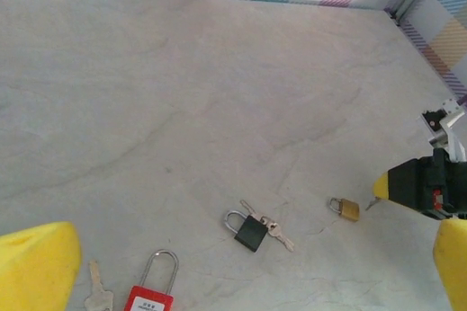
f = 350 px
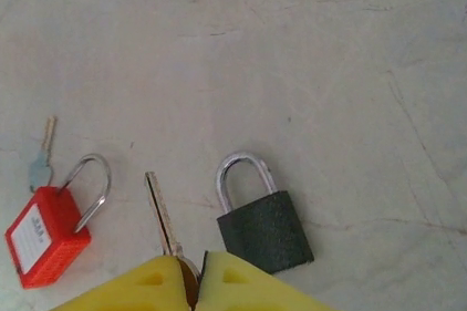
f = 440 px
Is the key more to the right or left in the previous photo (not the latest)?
left
